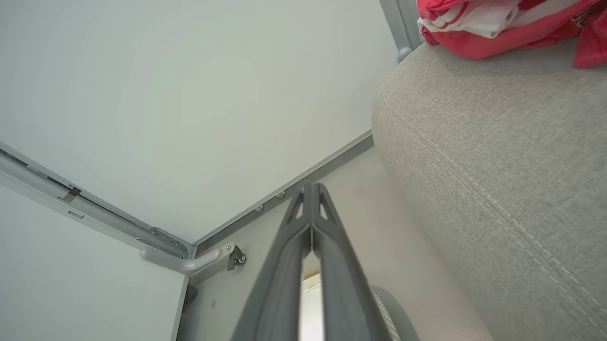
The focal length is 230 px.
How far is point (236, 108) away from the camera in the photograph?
0.631 m

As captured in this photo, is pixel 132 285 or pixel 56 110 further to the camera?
pixel 132 285

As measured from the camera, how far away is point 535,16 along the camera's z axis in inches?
6.50

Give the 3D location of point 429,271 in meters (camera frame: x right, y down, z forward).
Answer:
(0.262, 0.176, 0.482)

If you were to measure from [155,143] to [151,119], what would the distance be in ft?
0.235

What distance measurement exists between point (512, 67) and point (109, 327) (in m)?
0.893

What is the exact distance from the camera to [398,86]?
0.323 metres

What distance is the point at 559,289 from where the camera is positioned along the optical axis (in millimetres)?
132

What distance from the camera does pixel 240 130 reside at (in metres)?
0.671

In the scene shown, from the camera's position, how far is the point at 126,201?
0.771 meters

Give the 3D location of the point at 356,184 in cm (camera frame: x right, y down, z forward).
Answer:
(16.7, -1.1, 74.5)

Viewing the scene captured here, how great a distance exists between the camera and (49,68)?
1.619 ft

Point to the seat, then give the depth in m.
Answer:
(498, 166), 0.179 m

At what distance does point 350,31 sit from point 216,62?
1.076 feet

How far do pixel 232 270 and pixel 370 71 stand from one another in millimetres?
790

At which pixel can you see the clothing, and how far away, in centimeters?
(498, 23), 18.3 centimeters

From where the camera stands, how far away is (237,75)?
0.578 m

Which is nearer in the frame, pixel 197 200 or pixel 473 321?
pixel 473 321

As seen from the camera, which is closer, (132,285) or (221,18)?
(221,18)
